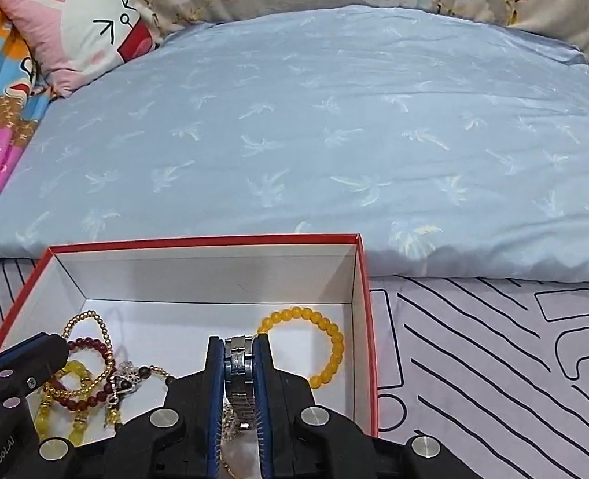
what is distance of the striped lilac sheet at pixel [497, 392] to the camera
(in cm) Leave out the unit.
19.0

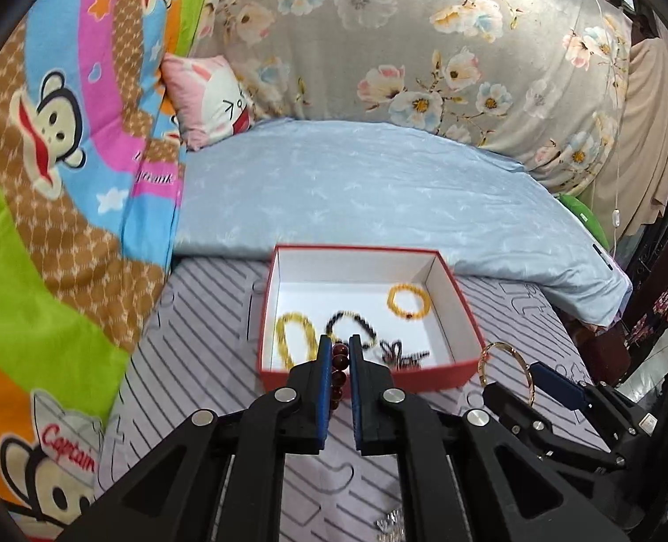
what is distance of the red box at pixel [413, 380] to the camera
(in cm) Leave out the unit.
23.8

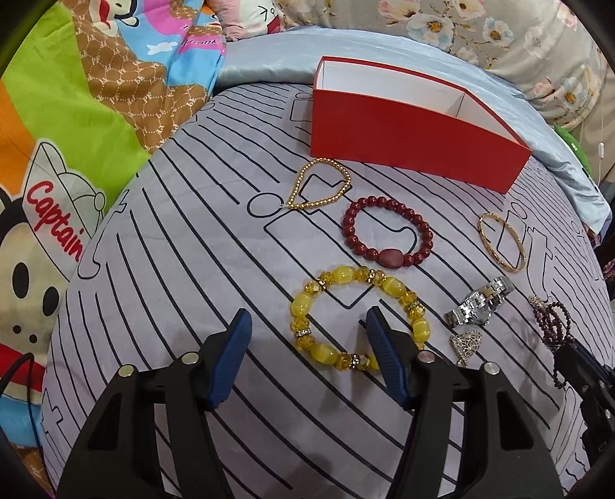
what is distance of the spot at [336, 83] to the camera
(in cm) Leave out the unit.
28.1

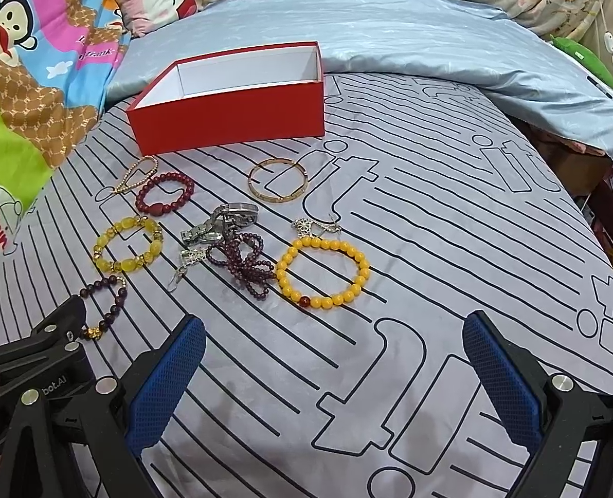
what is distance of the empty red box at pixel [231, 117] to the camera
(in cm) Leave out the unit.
31.5

